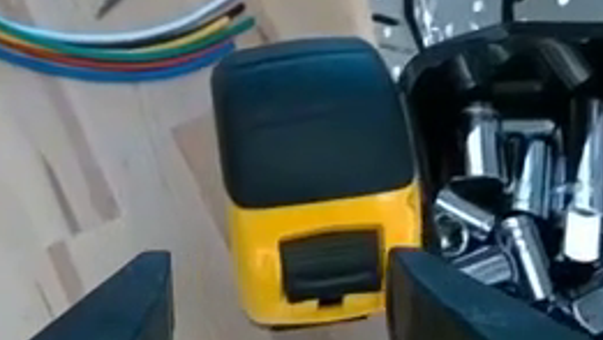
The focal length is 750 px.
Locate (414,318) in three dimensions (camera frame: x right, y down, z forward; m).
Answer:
(0.014, 0.018, 0.095)

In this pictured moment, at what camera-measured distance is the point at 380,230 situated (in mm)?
184

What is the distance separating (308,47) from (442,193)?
6.7 centimetres

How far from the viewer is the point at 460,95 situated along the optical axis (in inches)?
9.69

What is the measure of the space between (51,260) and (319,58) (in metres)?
0.222

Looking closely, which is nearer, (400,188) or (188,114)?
(400,188)

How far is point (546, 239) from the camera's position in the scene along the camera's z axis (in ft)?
0.791

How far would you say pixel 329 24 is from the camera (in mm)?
456

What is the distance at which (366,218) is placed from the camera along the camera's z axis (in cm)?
18.3

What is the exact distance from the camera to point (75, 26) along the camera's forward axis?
403mm

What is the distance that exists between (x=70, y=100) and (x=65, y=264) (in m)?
0.089

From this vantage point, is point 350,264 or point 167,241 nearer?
point 350,264

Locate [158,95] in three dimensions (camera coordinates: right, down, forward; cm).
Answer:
(-8.0, -4.1, 40.6)

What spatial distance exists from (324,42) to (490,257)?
8.5 centimetres

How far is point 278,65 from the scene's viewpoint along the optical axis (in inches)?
7.65

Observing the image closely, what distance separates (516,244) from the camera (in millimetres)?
237

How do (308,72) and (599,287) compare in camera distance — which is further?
(599,287)
